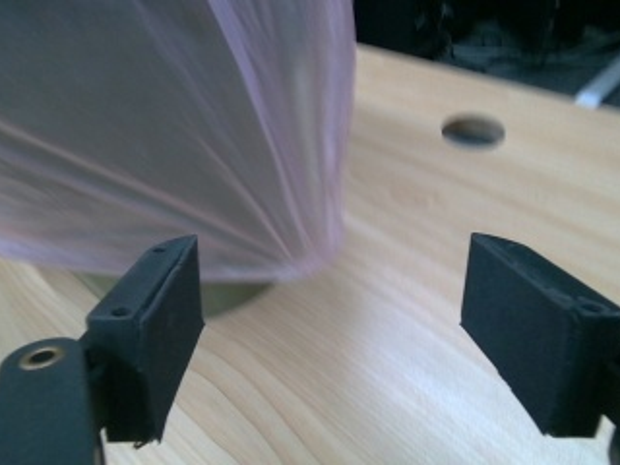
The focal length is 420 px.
Input: Quick one: depth of point 508,248?
Output: Roughly 0.090 m.
Input: How far away from the viewer does point 386,341 sit?
Output: Roughly 0.228 m.
Input: Point 526,159 or point 338,310, which one's closer?
Output: Point 338,310.
Input: Guess how far point 378,53 is from the lens.
Output: Roughly 0.467 m.
